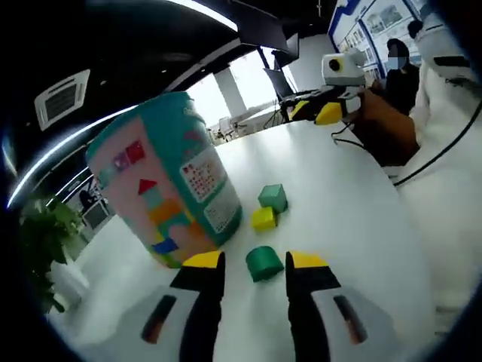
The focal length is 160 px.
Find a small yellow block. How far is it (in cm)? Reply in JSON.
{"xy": [263, 220], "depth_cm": 19.4}
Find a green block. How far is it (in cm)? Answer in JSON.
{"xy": [272, 196], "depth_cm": 20.9}
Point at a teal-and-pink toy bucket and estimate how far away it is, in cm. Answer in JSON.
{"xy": [154, 162], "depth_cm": 14.0}
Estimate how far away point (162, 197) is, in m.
0.150
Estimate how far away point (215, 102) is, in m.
4.678
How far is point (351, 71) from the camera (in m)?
0.184
